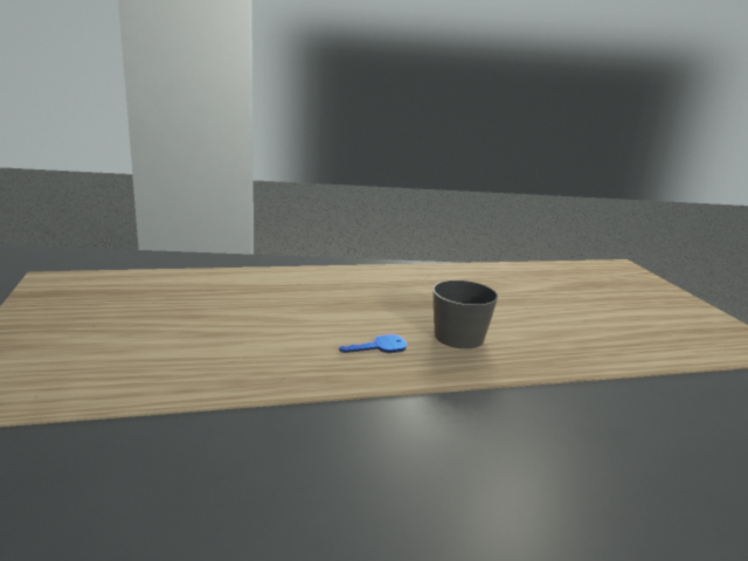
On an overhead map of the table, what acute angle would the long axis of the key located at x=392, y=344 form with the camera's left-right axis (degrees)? 20
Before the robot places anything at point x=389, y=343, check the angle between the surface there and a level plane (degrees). 1
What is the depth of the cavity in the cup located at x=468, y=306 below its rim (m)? 0.035
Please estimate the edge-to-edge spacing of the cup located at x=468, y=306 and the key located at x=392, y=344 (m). 0.030
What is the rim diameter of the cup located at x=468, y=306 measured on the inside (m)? 0.052
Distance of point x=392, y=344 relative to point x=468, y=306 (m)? 0.069
